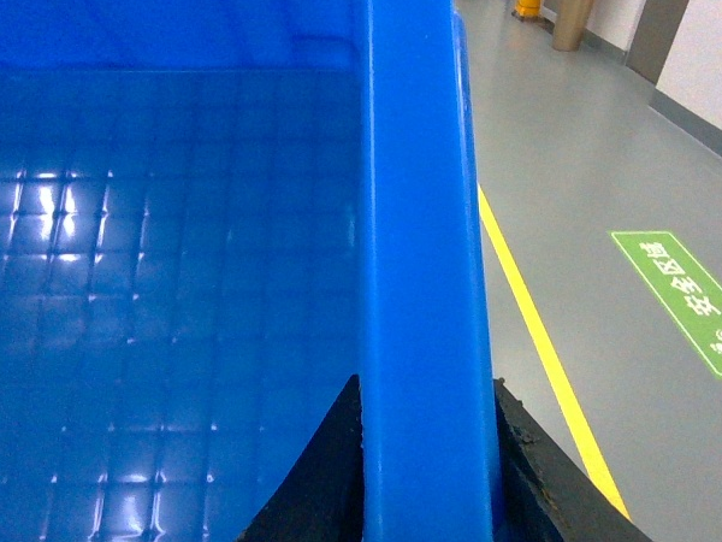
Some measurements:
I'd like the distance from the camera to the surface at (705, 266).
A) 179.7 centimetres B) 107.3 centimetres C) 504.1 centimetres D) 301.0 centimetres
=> A) 179.7 centimetres
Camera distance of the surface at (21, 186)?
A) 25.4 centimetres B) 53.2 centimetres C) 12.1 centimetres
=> A) 25.4 centimetres
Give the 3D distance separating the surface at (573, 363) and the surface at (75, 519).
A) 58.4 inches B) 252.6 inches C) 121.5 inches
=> A) 58.4 inches
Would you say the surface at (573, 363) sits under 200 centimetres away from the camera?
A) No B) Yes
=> B) Yes
